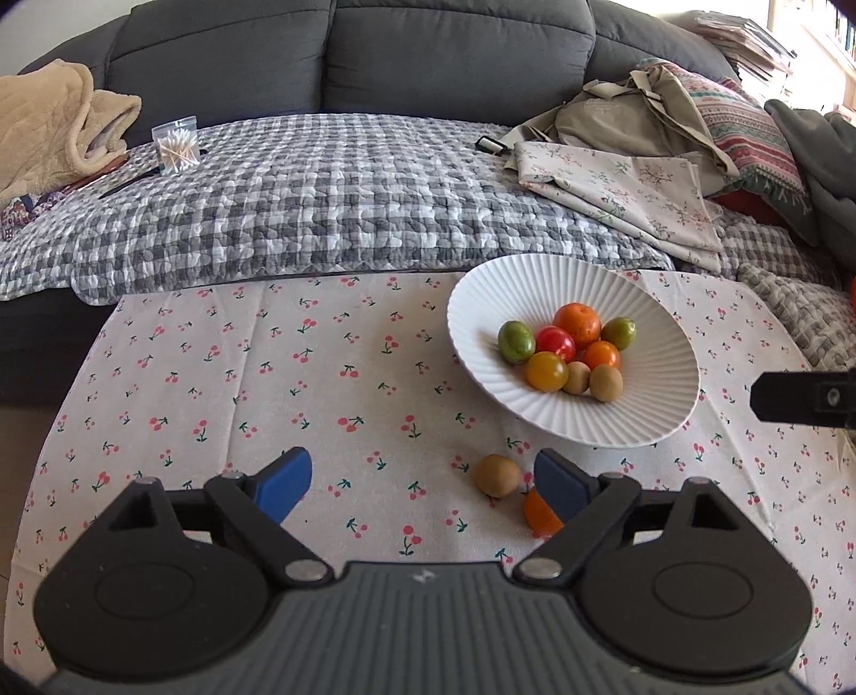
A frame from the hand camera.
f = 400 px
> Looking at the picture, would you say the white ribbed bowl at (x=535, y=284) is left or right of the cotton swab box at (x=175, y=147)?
right
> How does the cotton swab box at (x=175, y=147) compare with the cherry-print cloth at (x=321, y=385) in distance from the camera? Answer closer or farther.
farther
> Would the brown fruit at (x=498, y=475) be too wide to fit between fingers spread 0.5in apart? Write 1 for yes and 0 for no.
1
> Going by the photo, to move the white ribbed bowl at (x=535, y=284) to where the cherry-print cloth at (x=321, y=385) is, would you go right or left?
left
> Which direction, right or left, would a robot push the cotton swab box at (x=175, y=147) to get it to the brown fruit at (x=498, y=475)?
right
